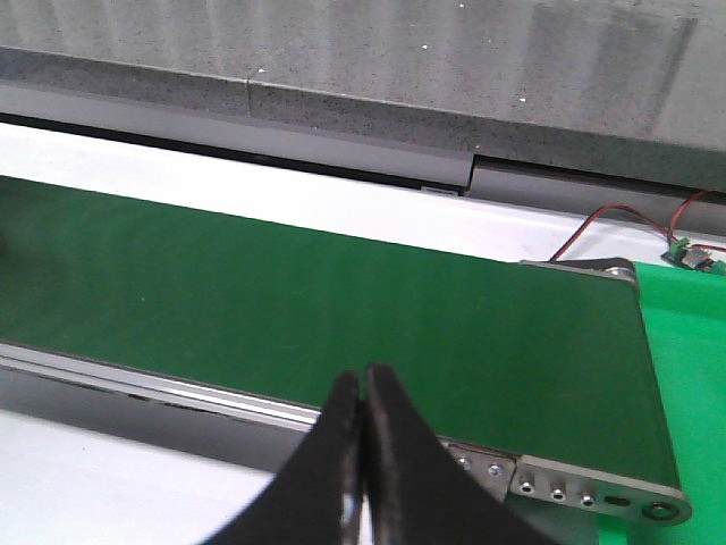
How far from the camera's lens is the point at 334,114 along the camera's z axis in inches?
21.41

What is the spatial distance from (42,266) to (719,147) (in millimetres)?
541

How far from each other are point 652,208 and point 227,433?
1.471 feet

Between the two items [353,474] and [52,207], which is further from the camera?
[52,207]

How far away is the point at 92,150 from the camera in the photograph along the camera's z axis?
61.1 cm

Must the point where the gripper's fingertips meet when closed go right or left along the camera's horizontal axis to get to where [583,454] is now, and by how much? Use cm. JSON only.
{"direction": "right", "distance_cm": 10.7}

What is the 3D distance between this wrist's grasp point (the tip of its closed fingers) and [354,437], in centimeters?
3.1

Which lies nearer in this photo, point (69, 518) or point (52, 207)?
point (69, 518)

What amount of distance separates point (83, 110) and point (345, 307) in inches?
17.49

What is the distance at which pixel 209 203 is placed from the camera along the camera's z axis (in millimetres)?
548

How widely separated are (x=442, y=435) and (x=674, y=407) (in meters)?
0.200

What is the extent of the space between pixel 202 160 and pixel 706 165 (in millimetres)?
487

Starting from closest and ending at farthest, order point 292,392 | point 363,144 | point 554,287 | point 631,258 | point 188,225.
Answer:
1. point 292,392
2. point 554,287
3. point 188,225
4. point 631,258
5. point 363,144

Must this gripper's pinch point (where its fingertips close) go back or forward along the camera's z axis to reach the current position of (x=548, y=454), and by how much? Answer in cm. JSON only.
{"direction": "forward", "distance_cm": 16.0}

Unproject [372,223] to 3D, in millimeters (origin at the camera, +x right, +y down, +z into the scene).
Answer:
(13, -35, 534)

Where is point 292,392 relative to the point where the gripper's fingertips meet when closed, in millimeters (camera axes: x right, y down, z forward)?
(-39, 39, 181)

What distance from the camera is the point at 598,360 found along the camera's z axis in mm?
325

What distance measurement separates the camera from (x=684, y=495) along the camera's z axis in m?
0.264

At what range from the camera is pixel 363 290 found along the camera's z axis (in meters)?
0.362

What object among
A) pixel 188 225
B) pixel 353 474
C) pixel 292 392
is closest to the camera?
pixel 353 474

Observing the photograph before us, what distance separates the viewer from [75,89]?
23.43 inches

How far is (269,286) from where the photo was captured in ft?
1.178

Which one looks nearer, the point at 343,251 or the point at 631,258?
the point at 343,251

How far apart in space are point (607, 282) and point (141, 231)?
0.323 m

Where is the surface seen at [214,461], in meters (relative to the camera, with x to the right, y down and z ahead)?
(-0.088, 0.123, 0.341)

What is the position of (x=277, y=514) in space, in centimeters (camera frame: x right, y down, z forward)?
(-1.0, 3.0, 6.6)

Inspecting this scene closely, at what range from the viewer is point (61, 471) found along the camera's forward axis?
33.0 centimetres
